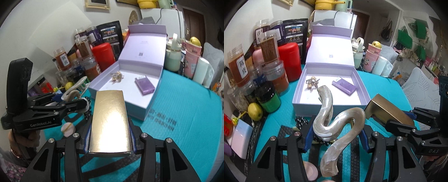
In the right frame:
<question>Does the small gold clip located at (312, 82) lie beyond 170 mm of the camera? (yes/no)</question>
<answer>Yes.</answer>
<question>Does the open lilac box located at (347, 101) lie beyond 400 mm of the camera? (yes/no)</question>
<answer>No.</answer>
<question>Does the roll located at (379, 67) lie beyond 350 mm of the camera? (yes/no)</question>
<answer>Yes.</answer>
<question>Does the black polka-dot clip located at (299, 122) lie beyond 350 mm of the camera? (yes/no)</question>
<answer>No.</answer>
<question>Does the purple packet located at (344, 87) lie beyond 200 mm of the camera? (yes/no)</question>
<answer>Yes.</answer>
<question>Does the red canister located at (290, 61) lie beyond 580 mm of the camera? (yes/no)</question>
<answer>No.</answer>
